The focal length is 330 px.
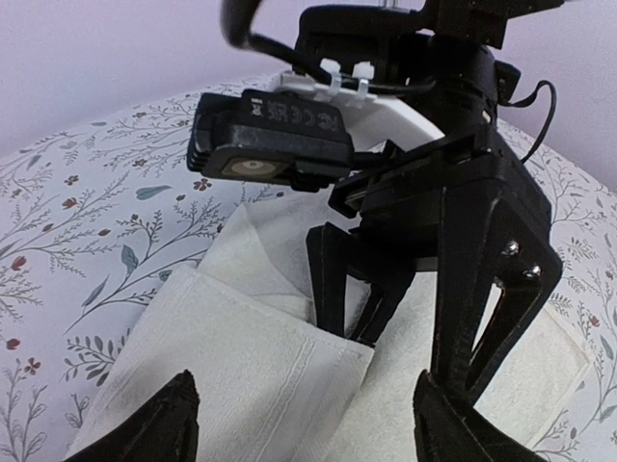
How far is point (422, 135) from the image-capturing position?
12.0 cm

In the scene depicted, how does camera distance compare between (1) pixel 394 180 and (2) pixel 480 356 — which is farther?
(1) pixel 394 180

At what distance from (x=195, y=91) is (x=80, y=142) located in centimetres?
18.6

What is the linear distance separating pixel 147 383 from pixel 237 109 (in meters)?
0.13

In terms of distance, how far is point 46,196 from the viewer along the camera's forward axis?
24.6 centimetres

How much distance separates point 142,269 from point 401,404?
0.18 m

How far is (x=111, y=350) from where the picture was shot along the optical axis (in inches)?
6.19

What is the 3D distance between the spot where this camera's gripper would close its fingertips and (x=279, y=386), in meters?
0.05

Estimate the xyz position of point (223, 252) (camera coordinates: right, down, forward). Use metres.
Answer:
(-0.054, 0.017, 0.209)

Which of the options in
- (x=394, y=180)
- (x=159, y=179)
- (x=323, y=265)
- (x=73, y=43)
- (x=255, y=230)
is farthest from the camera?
(x=73, y=43)

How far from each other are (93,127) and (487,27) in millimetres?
424

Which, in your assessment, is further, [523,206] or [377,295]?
[377,295]

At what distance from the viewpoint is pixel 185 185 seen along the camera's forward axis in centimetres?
27.0

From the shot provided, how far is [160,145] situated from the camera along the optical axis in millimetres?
317

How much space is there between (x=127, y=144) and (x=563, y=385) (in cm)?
44.5

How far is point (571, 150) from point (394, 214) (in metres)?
0.51

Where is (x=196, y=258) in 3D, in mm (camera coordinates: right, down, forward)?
(-74, 22, 214)

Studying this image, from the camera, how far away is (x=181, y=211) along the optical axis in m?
0.25

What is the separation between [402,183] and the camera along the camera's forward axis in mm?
125

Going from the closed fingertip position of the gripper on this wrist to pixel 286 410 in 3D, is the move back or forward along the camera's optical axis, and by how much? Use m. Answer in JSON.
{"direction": "forward", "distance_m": 0.041}

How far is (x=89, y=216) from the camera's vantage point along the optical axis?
9.19 inches

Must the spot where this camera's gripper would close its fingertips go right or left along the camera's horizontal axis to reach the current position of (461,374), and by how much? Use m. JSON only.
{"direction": "right", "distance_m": 0.049}

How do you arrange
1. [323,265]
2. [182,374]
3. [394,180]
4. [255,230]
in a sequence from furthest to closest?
[255,230], [323,265], [394,180], [182,374]

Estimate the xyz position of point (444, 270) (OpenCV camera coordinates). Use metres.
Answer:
(0.043, 0.014, 0.096)

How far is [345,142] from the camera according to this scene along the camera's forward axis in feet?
0.35

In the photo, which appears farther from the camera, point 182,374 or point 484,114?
point 484,114

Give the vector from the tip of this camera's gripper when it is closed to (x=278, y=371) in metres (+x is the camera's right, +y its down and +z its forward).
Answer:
(-0.013, 0.016, 0.051)
